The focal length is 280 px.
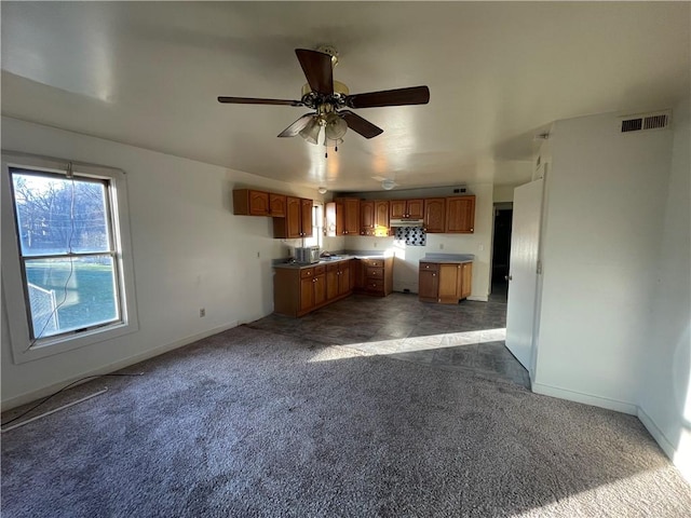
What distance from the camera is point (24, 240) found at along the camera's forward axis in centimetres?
245

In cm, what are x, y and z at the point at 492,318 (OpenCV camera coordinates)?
(255, 104, 483)

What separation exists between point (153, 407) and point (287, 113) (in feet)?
8.87

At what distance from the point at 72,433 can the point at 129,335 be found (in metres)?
1.20

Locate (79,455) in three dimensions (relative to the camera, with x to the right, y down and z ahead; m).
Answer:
(-1.81, 1.34, 1.90)

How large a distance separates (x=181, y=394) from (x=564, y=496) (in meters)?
2.94

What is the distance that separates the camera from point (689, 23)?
123 centimetres

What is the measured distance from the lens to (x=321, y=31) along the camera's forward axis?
52.9 inches

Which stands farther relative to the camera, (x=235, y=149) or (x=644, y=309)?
(x=235, y=149)

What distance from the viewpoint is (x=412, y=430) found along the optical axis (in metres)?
2.12

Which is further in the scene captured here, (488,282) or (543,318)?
(488,282)

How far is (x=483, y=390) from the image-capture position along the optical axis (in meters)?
2.65

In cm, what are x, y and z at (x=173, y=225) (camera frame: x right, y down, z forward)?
(-217, -43, 352)

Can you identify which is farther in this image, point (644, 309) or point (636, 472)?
point (644, 309)

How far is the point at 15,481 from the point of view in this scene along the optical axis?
67.1 inches

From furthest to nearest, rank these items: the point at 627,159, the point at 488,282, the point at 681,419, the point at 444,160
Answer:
the point at 488,282 > the point at 444,160 > the point at 627,159 > the point at 681,419

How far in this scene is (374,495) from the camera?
159 cm

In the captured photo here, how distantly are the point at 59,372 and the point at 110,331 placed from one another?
0.49 meters

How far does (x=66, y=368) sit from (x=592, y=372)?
483 centimetres

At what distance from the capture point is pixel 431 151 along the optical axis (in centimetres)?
335

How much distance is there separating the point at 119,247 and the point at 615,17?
4.18 meters

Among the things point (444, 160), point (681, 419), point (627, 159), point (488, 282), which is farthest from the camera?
point (488, 282)

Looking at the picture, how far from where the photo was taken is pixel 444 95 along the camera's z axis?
6.40 feet
